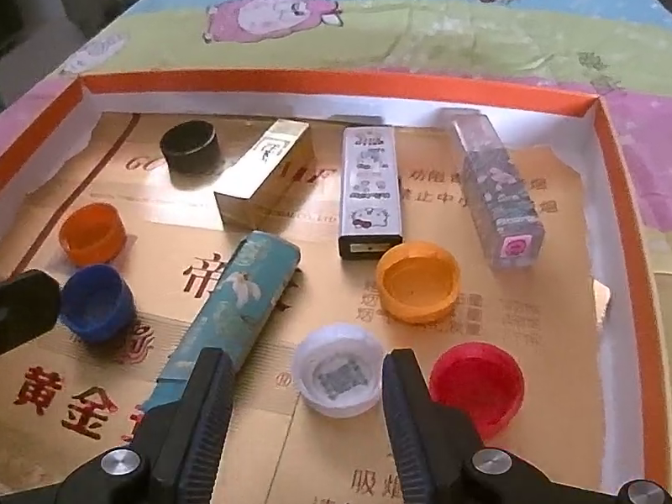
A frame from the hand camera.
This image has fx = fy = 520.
Width of the black cap @ (192,151) please.

Around 2.9 centimetres.

How far from the black cap @ (192,151) is the red cap @ (477,379)?

Around 17.2 centimetres.

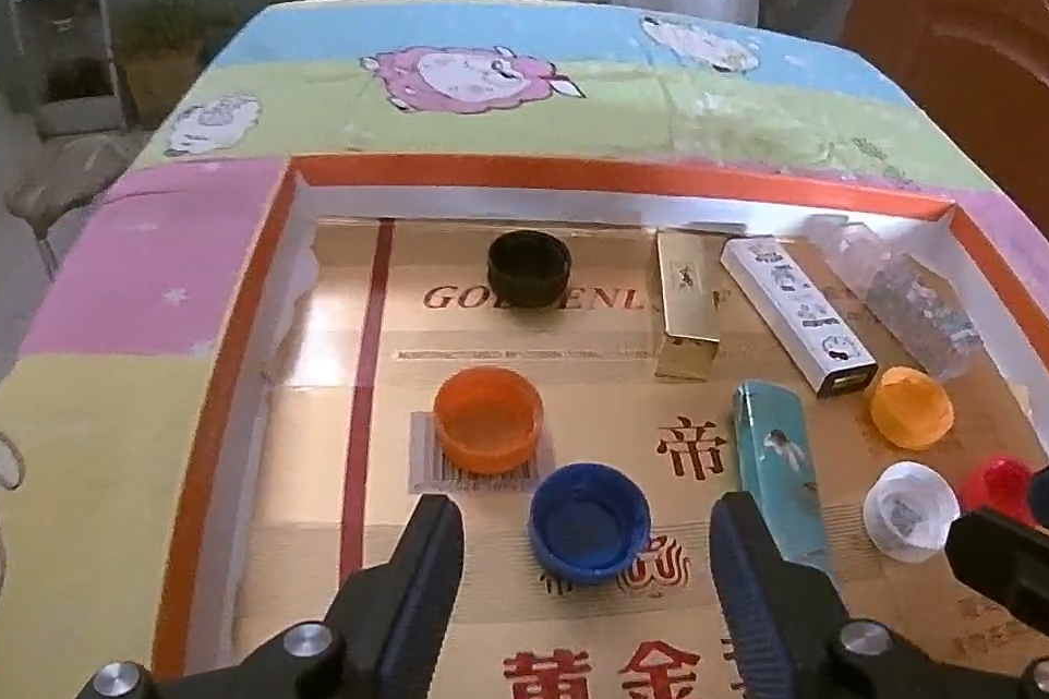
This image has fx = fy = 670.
Width of the blue cap @ (588,511) please.

Around 3.0 centimetres.

How far from the blue cap @ (588,511) is the cartoon-print quilt @ (49,531)?

Around 15.6 centimetres.

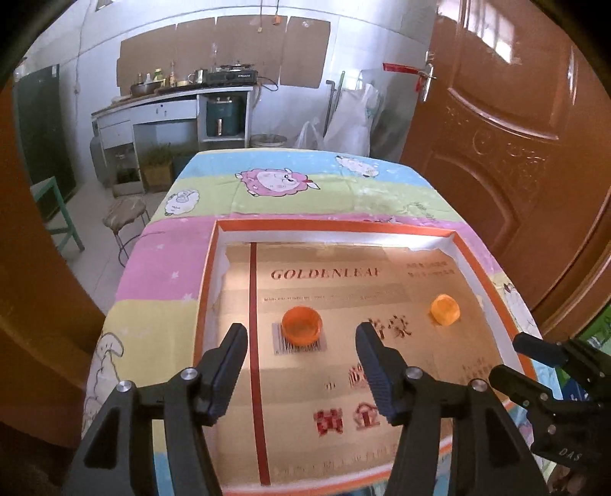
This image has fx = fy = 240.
Width of the round orange plastic cap @ (302,322) please.

Around 3.0 centimetres.

How far from the colourful cartoon cloth @ (145,345) is the round orange plastic cap @ (302,322)?

Around 13.0 centimetres.

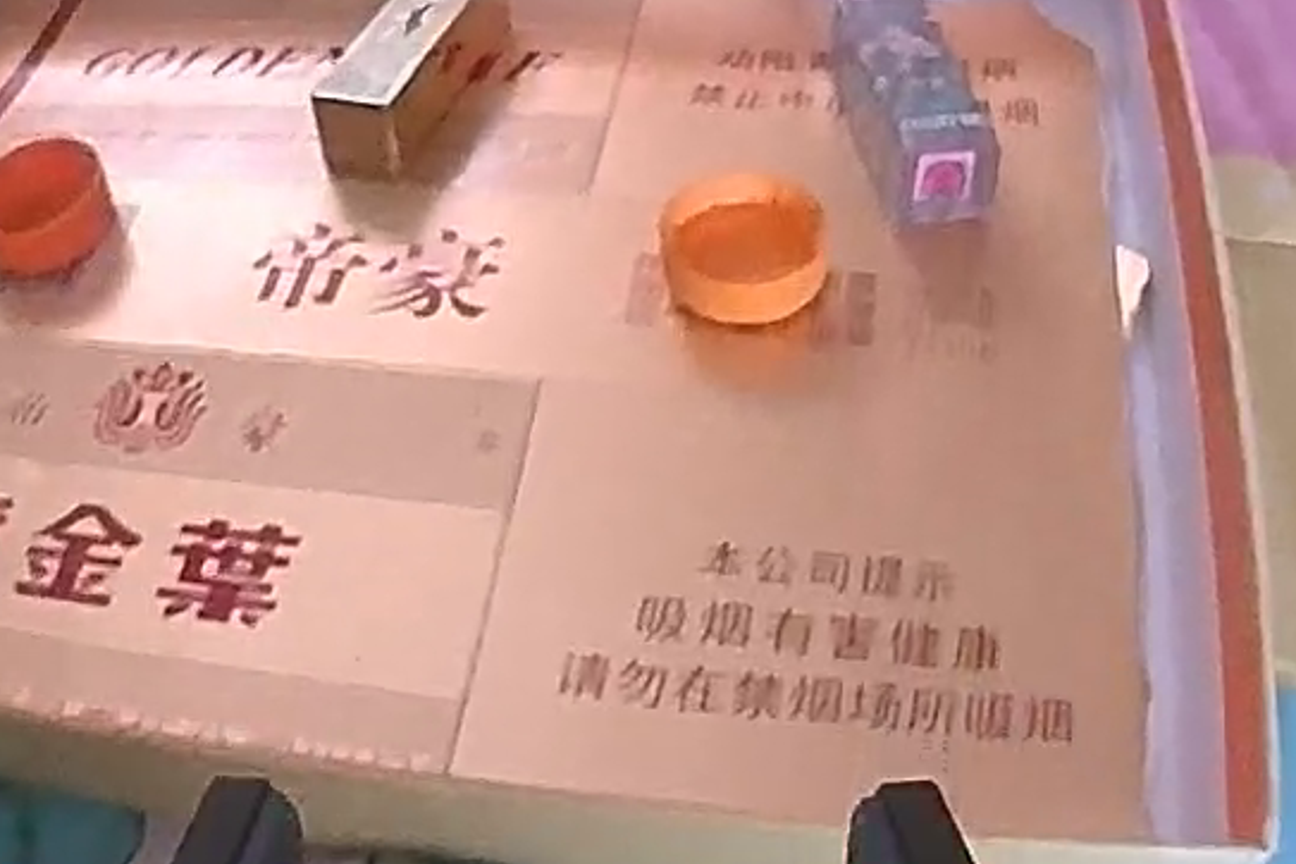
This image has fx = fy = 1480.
Width of the orange cap @ (738,237) please.

Around 2.9 centimetres.

